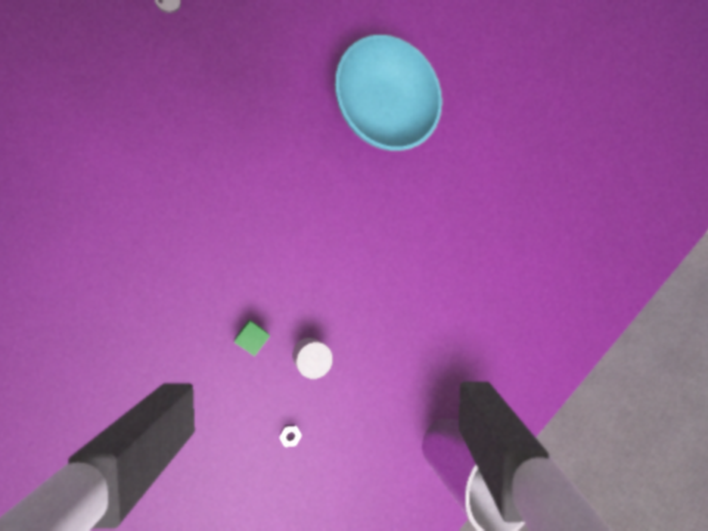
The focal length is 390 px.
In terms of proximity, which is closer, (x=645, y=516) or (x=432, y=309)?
(x=432, y=309)

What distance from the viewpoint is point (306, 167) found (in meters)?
0.379

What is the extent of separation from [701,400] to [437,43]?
0.693m

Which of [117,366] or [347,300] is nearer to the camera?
[117,366]

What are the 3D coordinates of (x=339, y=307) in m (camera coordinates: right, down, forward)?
(-0.013, 0.042, 0.386)

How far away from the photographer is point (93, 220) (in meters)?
0.326

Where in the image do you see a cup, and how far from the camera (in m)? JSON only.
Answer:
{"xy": [459, 474], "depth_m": 0.328}

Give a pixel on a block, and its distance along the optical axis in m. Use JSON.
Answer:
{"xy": [251, 337], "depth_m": 0.340}

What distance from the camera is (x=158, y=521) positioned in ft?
1.098

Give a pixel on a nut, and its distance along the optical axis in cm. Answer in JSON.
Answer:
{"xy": [289, 440], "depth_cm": 36.5}

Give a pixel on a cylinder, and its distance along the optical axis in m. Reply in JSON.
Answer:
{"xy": [311, 357], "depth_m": 0.347}

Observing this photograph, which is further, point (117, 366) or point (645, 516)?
point (645, 516)

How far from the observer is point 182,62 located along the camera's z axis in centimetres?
34.8

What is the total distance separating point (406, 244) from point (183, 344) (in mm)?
231

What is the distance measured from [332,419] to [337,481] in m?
0.061

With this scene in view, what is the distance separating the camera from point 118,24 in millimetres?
334

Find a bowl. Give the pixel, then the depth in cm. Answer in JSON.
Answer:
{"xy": [388, 93], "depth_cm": 40.3}

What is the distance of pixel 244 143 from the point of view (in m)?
0.362

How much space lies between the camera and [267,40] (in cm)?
37.1

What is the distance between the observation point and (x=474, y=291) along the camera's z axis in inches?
17.07

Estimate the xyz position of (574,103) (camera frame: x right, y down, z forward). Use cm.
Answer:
(28.2, -20.6, 48.5)

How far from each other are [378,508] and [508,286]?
0.902 feet
